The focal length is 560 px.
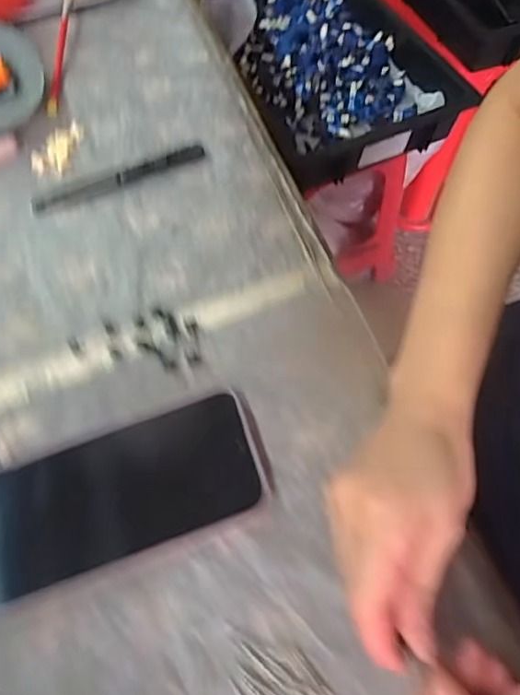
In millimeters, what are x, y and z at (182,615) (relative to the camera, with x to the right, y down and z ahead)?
(-39, 127, 326)

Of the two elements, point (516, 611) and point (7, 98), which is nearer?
point (516, 611)

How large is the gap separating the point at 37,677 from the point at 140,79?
0.427 m

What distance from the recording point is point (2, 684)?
31.1 cm

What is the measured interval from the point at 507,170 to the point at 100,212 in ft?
0.953

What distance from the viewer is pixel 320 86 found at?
2.570 ft

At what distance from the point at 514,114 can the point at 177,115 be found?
10.67 inches

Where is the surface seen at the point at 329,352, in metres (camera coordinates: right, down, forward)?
(0.046, -0.004, 0.376)

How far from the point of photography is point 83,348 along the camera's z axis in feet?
1.234

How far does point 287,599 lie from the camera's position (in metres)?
0.328

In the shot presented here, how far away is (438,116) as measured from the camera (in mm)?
720

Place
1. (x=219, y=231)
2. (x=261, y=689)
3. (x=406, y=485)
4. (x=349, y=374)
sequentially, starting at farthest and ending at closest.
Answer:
1. (x=219, y=231)
2. (x=349, y=374)
3. (x=261, y=689)
4. (x=406, y=485)

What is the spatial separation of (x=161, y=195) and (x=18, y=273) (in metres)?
0.117

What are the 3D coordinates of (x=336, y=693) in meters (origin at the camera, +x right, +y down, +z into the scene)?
(0.037, 0.155, 0.313)

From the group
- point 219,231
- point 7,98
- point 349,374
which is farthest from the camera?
point 7,98

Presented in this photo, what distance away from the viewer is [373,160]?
30.12 inches

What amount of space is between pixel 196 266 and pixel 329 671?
242 millimetres

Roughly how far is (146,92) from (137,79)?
21 mm

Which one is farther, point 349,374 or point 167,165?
point 167,165

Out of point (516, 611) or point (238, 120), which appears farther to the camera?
point (238, 120)

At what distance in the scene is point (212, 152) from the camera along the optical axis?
433 mm

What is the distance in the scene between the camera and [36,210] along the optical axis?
41.9 centimetres

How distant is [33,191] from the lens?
42.4 centimetres
